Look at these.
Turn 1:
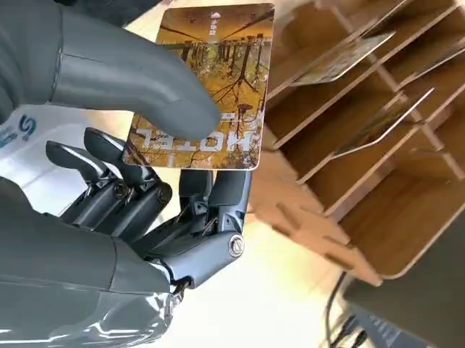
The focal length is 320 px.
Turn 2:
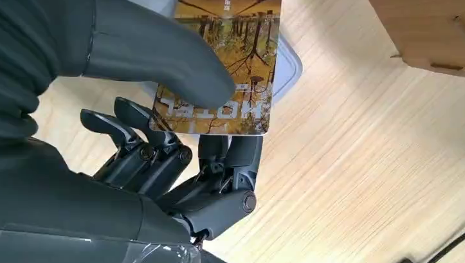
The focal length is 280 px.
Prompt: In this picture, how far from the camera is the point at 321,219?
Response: About 27.6cm.

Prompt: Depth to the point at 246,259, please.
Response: About 27.0cm.

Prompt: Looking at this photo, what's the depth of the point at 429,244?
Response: About 32.3cm.

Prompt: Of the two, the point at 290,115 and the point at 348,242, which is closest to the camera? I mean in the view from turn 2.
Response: The point at 290,115.

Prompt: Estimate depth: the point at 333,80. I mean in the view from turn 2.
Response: About 22.5cm.

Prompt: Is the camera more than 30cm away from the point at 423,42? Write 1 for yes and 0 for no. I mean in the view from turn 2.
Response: 0

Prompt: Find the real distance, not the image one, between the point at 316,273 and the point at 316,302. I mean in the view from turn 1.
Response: About 4.0cm.

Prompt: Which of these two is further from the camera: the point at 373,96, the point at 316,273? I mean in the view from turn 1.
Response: The point at 316,273.

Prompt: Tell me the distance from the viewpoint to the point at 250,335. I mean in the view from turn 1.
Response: About 34.6cm.

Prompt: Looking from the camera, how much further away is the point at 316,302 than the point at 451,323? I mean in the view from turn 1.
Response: About 10.6cm.

